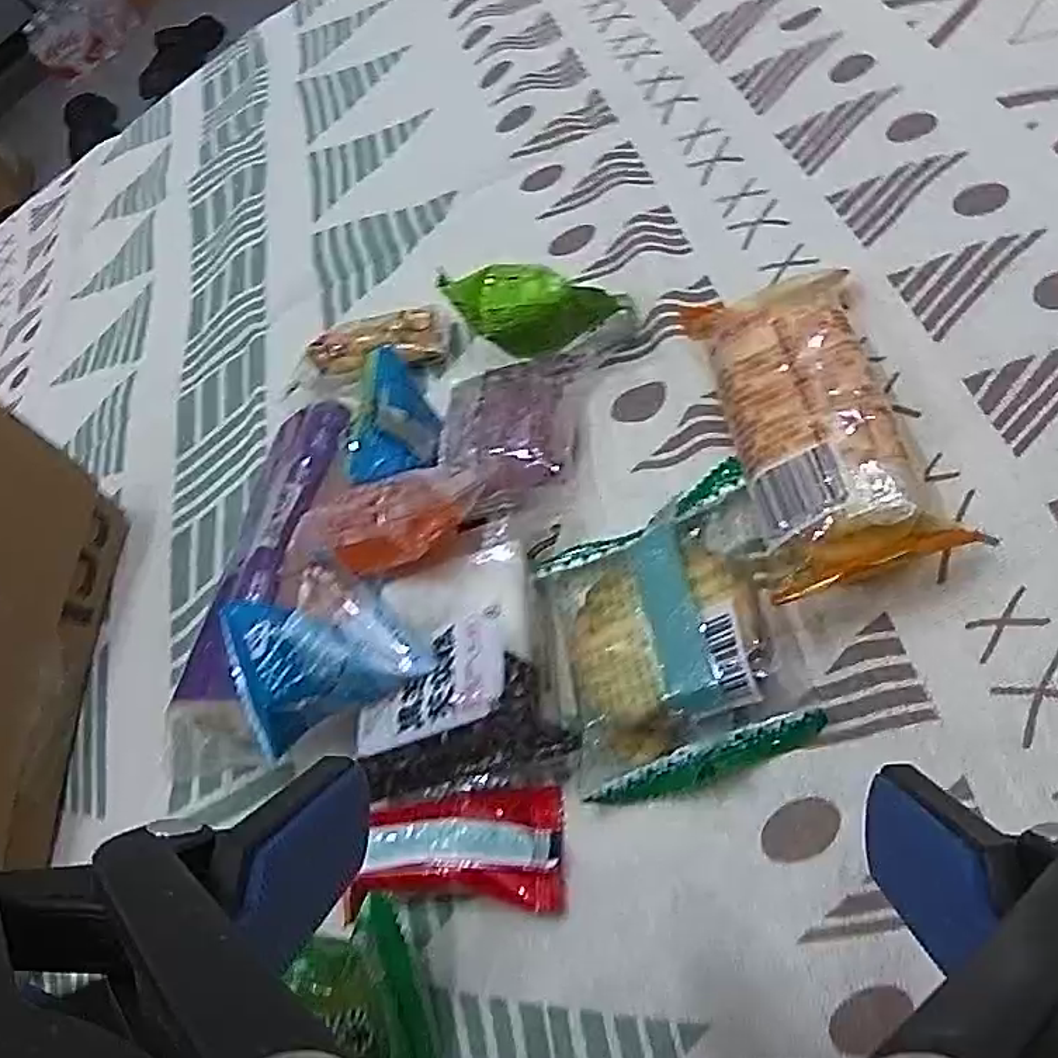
Query: Pushing the purple pack leftward: does that bring it nearer the image centre?
Result: No
Query: Is the green foil sweet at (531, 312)'s center x pixel coordinate less than the purple pack's?
Result: No
